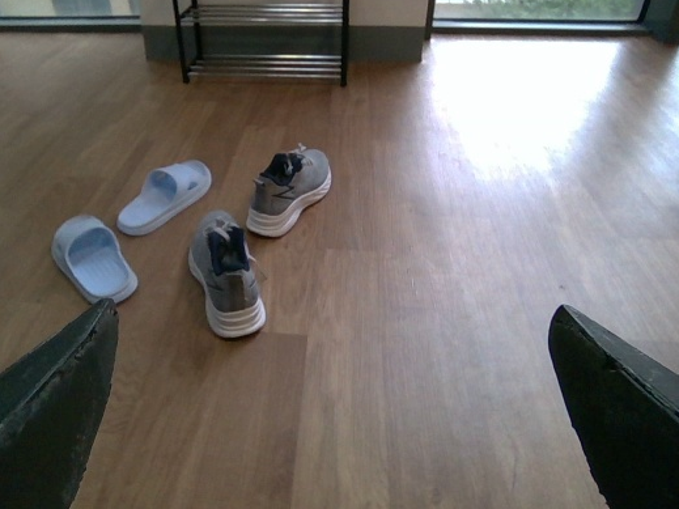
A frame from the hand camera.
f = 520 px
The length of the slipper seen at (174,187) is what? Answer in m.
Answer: 0.210 metres
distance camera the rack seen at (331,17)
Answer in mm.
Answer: 1640 millimetres
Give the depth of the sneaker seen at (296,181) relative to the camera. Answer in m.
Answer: 0.949 metres
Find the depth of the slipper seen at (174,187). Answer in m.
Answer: 1.006 metres
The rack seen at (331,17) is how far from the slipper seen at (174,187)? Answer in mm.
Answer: 912 millimetres
